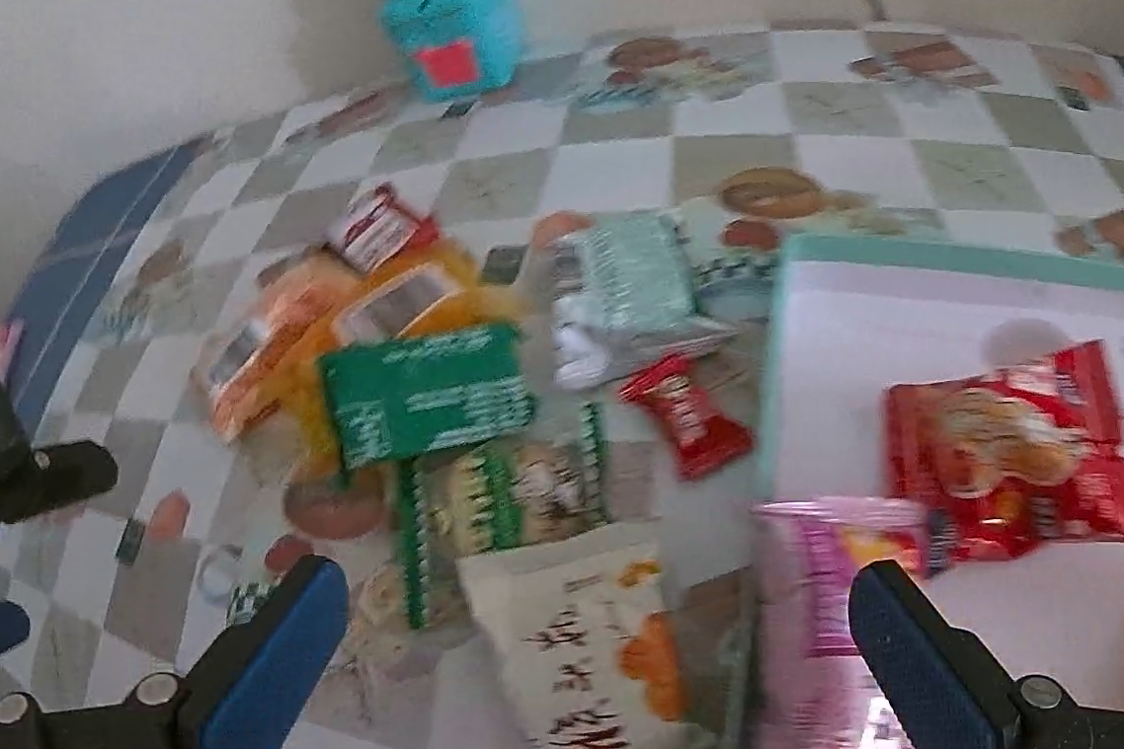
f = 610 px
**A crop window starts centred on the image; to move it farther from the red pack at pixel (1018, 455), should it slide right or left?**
left

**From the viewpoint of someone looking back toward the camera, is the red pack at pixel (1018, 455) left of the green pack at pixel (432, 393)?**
yes

